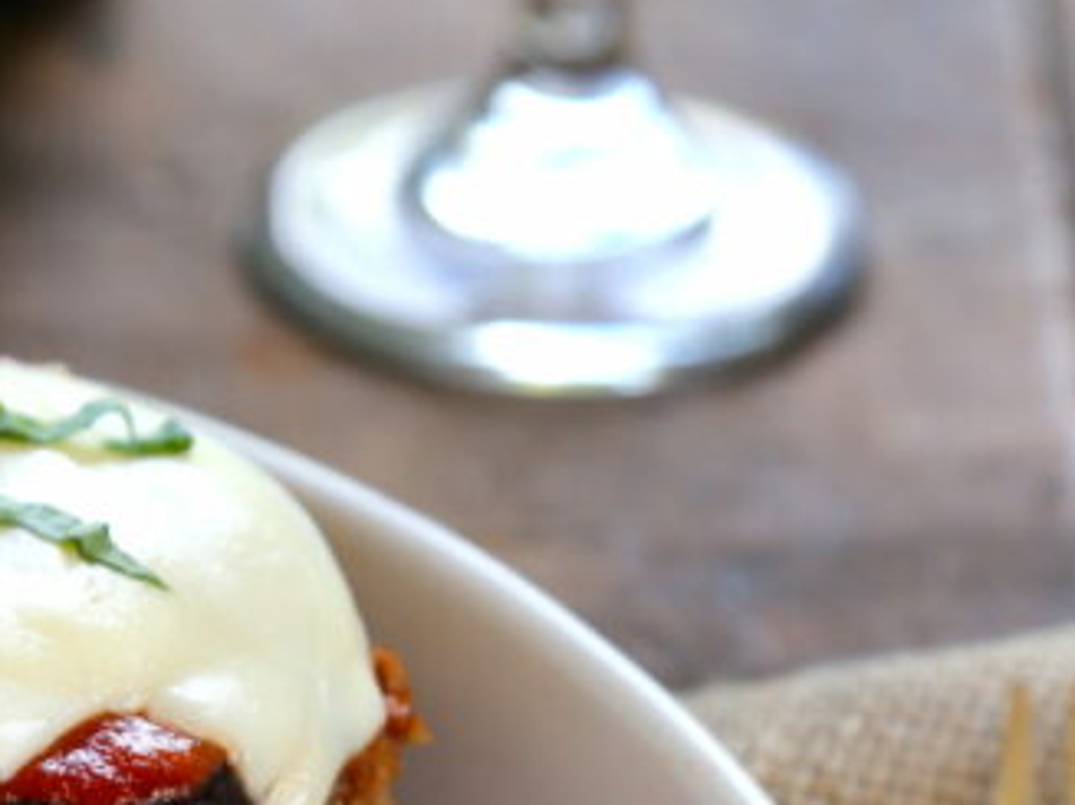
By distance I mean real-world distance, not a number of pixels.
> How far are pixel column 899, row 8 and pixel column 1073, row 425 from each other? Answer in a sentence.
It comes to 123 mm.
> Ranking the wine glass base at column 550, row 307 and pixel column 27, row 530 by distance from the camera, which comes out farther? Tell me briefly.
The wine glass base at column 550, row 307, I'd say.
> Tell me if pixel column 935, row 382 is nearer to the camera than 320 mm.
Nope.
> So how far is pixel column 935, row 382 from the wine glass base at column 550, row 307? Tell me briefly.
About 49 mm.
